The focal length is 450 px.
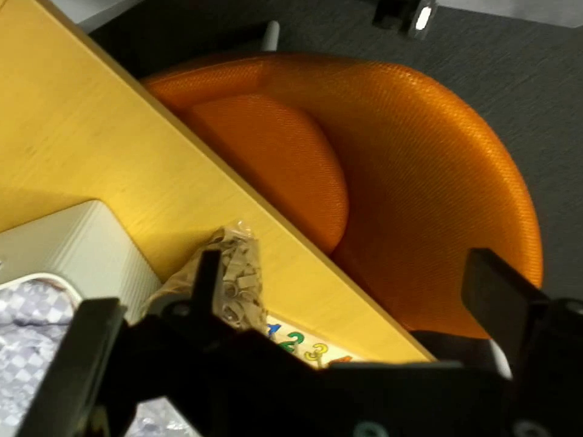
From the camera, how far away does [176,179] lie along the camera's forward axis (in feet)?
1.758

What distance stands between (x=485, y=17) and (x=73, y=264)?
3.704 feet

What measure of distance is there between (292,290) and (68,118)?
36.2cm

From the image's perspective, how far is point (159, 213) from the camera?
0.559m

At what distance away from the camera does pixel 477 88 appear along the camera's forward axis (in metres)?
1.230

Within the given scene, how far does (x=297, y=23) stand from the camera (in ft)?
3.753

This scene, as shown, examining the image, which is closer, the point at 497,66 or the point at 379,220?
the point at 379,220

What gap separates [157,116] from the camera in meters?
0.495

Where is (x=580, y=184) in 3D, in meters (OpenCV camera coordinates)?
(0.860, -0.103, 1.384)

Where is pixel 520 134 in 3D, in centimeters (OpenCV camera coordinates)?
(64.5, -23.8, 130.2)

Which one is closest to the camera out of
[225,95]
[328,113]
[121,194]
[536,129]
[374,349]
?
[121,194]

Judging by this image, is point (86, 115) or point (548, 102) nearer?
point (86, 115)

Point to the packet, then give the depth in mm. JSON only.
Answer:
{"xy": [243, 273], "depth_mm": 529}

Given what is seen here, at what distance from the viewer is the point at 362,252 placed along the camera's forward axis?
0.896 metres

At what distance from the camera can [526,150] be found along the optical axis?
52.23 inches

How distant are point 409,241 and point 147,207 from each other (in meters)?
0.421

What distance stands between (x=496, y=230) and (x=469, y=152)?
0.407 ft

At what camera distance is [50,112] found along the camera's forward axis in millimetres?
485
